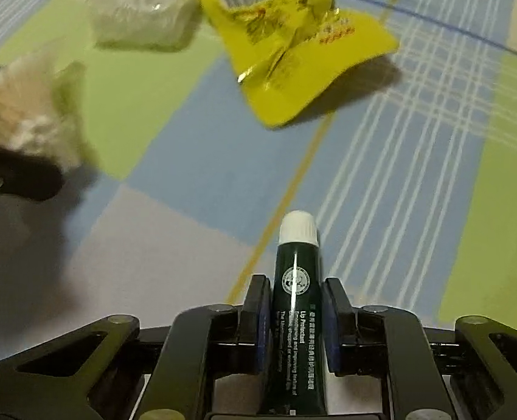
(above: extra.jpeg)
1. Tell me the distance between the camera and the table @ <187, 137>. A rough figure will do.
208mm
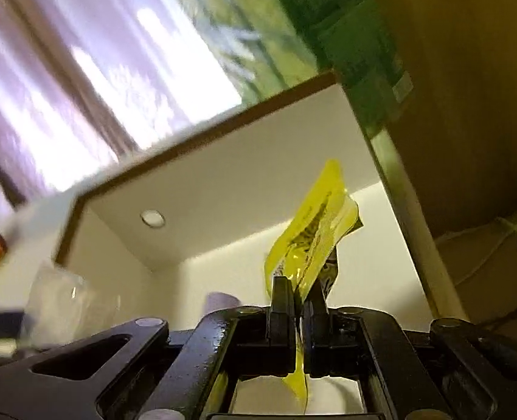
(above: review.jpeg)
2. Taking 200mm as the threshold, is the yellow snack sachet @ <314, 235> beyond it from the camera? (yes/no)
no
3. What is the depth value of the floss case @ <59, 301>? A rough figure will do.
205mm
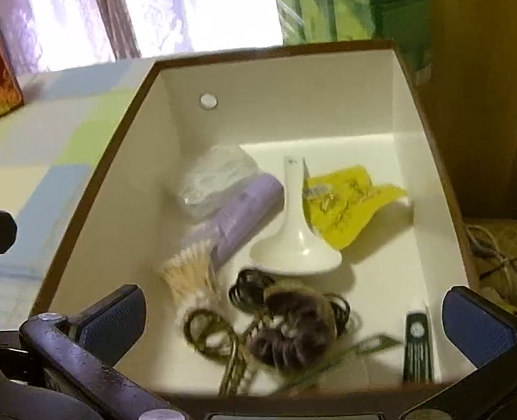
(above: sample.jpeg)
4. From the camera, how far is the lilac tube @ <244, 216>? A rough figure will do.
405mm
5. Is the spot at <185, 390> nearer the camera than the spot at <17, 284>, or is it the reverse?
the spot at <185, 390>
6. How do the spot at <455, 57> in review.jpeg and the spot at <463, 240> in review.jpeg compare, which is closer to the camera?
the spot at <455, 57> in review.jpeg
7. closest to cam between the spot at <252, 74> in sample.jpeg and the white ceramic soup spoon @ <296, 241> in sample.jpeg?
the white ceramic soup spoon @ <296, 241> in sample.jpeg
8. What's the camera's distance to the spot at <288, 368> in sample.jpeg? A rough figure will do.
280mm
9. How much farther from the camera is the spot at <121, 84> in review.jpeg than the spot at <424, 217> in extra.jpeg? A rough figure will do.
1271mm
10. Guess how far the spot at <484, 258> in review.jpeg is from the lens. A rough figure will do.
621mm
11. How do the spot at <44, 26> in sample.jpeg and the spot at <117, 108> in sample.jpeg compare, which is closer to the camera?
the spot at <117, 108> in sample.jpeg
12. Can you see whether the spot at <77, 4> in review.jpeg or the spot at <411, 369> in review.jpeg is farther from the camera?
the spot at <77, 4> in review.jpeg
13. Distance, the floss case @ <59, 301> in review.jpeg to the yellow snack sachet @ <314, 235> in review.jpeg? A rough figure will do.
142mm
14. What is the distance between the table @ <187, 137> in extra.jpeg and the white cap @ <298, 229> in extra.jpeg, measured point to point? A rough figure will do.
73mm
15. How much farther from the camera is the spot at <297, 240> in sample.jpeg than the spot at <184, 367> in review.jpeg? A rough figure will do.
305mm
